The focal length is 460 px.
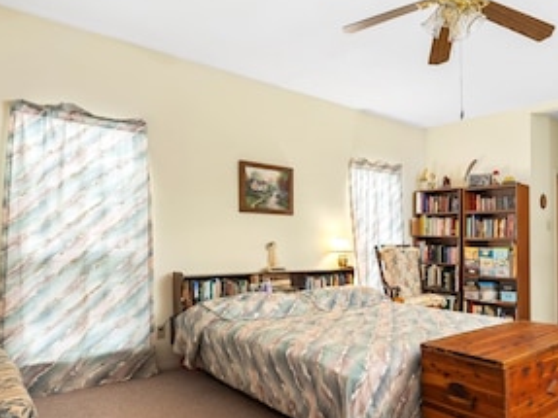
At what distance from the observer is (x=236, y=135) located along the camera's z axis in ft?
15.5

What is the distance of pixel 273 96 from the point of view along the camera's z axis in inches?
195

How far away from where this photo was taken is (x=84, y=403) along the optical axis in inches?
138

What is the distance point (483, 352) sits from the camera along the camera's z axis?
2163 millimetres

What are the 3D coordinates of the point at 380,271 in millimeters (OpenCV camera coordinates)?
(1239, 750, 5344)

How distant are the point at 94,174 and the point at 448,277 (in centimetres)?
394

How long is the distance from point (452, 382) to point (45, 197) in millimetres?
3189

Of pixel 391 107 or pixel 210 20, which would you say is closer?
pixel 210 20

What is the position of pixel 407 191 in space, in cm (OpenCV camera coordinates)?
(173, -22, 593)

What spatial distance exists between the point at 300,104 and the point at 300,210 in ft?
3.69

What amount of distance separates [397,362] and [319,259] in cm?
276

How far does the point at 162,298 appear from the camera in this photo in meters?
4.28

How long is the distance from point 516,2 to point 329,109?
2572mm

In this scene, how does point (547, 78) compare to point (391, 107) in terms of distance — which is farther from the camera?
point (391, 107)

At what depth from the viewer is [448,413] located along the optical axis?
225 centimetres

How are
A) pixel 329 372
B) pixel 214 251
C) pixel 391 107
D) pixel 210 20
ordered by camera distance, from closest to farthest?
1. pixel 329 372
2. pixel 210 20
3. pixel 214 251
4. pixel 391 107

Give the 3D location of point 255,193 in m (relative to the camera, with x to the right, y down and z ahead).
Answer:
(-0.16, -0.12, 4.77)

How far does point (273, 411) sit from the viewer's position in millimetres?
3139

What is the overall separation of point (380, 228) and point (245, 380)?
9.81 ft

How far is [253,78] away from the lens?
4.82 meters

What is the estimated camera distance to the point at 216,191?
181 inches

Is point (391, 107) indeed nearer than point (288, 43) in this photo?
No

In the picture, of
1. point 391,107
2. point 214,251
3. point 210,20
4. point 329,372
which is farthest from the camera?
point 391,107
